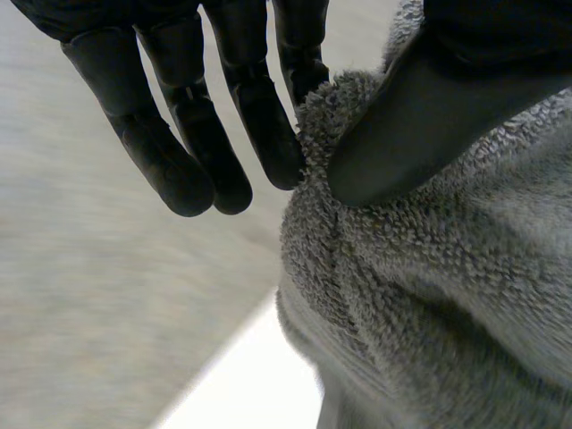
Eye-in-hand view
Q: Length of the straight line joining point (1, 278) and point (262, 292), in centimeters?
A: 40.2cm
Q: how far is point (67, 180) from point (71, 118) in real life
In centimeters, please.
A: 9.7cm
Q: Compute the norm of the vector from point (104, 201) to point (203, 344). In centimeters, please.
A: 29.4cm
